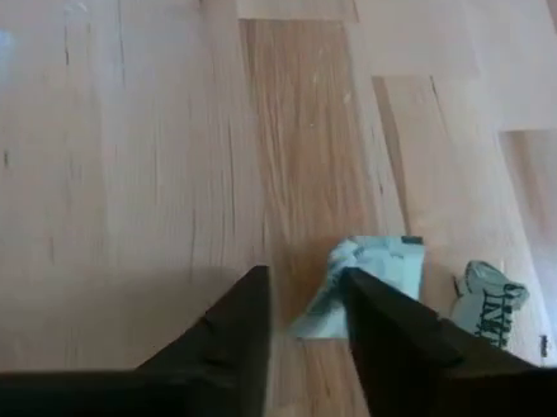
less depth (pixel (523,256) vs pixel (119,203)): Pixel (119,203)
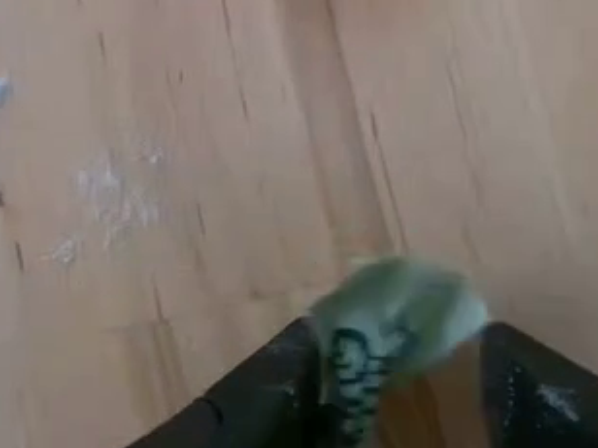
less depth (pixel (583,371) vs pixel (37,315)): Pixel (583,371)
